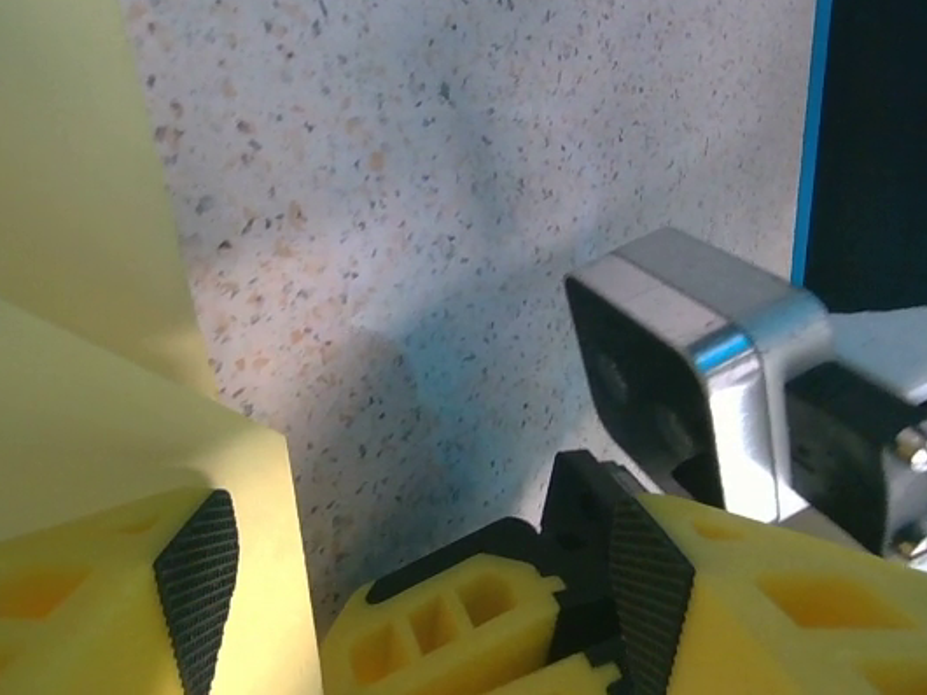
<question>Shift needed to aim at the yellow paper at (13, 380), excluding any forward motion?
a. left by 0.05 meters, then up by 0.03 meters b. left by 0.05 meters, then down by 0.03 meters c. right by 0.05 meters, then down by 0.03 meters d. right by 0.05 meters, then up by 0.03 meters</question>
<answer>a.</answer>
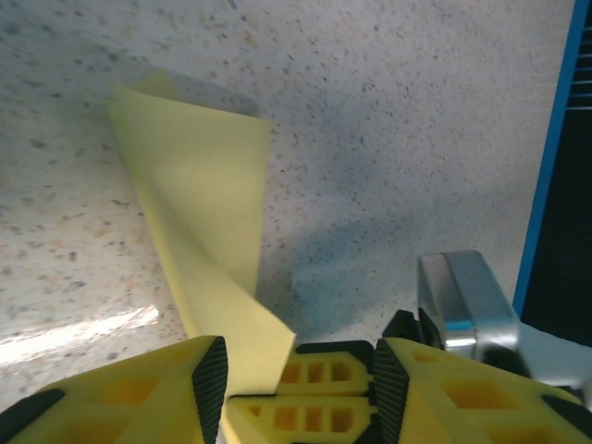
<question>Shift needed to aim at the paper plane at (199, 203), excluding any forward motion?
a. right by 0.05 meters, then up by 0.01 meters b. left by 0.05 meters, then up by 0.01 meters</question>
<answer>b.</answer>
